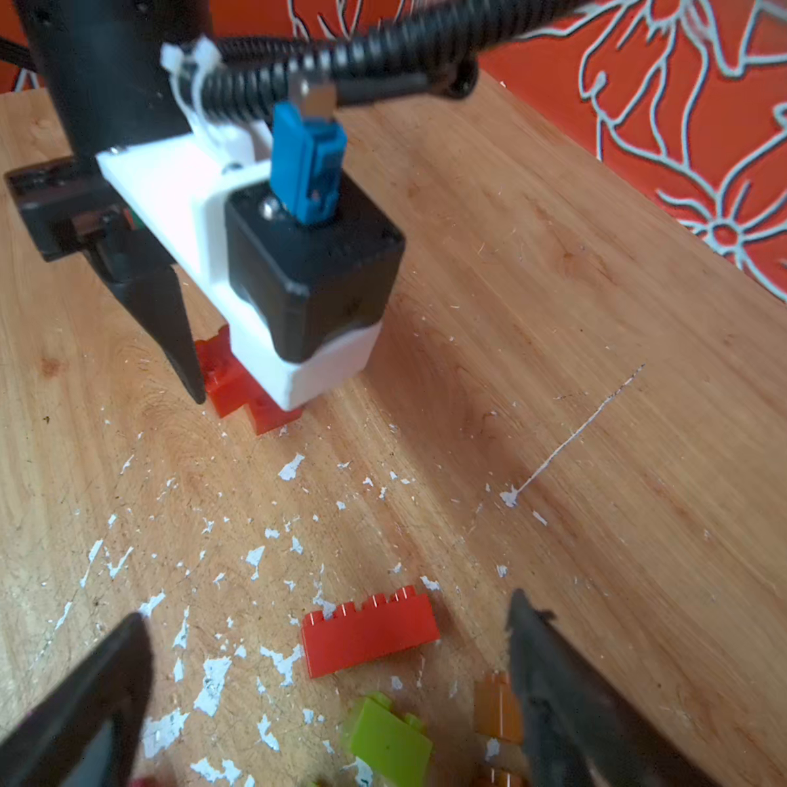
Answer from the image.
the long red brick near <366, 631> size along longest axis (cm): 6.4
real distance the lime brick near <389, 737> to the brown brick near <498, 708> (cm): 5.4
